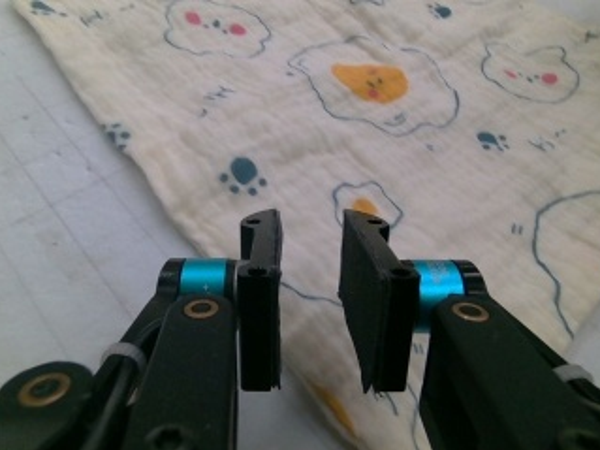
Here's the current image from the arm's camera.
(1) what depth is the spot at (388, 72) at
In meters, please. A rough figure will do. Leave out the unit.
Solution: 0.22
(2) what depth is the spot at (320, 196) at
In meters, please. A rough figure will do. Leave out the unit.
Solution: 0.16
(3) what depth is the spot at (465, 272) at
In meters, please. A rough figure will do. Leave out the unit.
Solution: 0.08
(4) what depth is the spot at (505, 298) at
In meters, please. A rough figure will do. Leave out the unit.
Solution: 0.15
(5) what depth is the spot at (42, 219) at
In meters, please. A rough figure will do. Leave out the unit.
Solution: 0.13
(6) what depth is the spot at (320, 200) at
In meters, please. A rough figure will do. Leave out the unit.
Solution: 0.16
